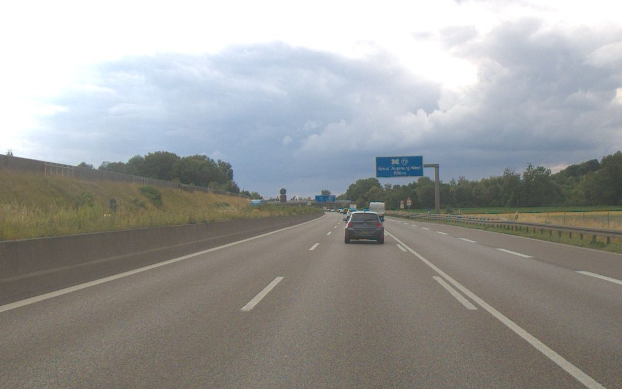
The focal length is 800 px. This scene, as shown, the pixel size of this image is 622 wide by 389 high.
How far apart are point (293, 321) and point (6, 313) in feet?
13.9

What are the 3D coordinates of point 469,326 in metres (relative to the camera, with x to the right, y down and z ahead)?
(2.08, 1.65, 10.40)

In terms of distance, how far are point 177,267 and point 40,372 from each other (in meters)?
13.6

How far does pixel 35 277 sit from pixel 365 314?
6.91m

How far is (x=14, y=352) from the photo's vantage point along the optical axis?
28.6 feet

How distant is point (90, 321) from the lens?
36.8 ft

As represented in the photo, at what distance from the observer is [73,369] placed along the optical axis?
779 cm

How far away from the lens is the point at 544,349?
871 centimetres

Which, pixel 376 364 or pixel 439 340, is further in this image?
pixel 439 340

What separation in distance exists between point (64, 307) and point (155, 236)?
11922mm

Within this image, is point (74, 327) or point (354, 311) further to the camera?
point (354, 311)

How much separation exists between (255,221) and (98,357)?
132 feet

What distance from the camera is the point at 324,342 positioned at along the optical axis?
30.4 ft

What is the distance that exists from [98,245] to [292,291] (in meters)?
6.31

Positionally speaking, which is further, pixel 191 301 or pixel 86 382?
pixel 191 301

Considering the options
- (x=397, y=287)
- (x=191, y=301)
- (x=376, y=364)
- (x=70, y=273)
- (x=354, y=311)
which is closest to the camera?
(x=376, y=364)

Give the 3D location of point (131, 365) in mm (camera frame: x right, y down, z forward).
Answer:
(-1756, 1592, 8000)

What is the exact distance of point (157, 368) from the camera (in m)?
7.82

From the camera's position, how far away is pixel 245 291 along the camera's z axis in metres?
15.0

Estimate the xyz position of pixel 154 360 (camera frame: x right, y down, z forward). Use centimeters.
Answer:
(-158, 160, 824)

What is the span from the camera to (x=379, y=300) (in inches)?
532

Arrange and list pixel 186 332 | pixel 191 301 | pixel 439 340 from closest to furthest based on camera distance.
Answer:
pixel 439 340, pixel 186 332, pixel 191 301

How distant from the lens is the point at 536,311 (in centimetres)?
1205
